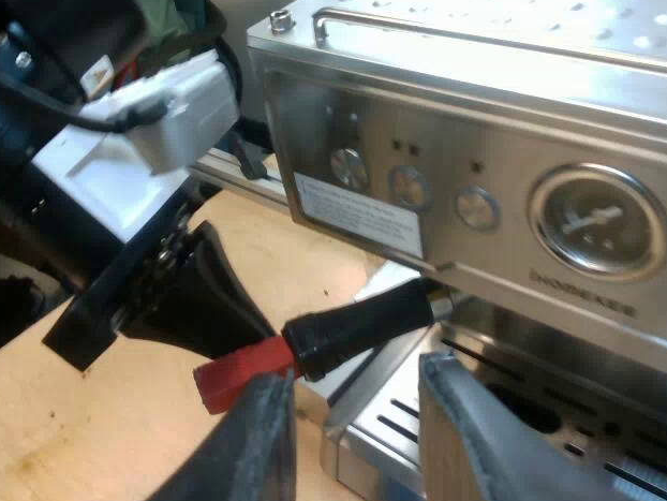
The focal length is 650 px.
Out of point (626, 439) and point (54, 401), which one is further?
point (54, 401)

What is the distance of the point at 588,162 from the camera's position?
0.666ft

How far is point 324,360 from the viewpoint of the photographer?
33.5 centimetres

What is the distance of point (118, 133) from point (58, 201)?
0.145ft

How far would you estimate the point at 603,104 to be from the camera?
0.633ft

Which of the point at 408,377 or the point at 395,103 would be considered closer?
the point at 395,103

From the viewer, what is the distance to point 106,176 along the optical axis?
11.72 inches

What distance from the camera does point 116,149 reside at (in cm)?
30.5

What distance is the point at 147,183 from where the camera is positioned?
12.16 inches

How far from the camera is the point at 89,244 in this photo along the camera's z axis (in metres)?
0.292

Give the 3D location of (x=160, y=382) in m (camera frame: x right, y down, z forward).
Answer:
(-0.151, 0.115, 0.574)

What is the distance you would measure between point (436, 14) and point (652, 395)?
0.282 meters

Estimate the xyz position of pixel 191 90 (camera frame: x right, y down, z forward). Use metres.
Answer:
(-0.057, -0.064, 0.267)

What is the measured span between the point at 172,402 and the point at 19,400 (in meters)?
0.145

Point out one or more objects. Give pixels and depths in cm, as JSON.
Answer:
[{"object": "handle", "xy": [358, 321], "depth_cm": 34.0}, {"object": "pressure gauge", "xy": [594, 224], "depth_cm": 21.6}, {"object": "drip tray", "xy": [385, 417], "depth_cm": 43.9}]

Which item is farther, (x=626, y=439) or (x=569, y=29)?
(x=626, y=439)

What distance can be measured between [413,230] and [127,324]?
0.128 metres

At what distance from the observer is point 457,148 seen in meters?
0.233
